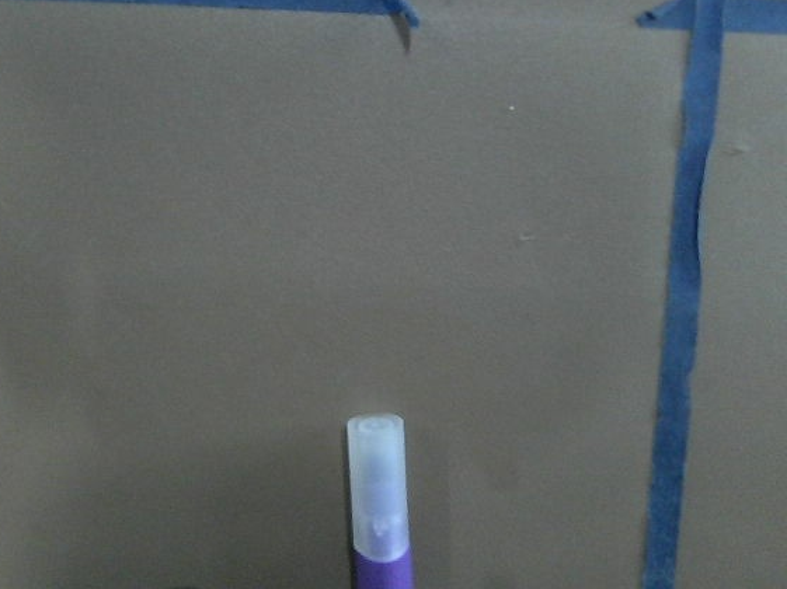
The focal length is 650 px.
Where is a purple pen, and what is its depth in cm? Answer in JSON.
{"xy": [383, 560], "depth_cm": 17.5}
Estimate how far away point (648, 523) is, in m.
0.190
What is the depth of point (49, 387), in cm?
18.5
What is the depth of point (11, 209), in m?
0.181
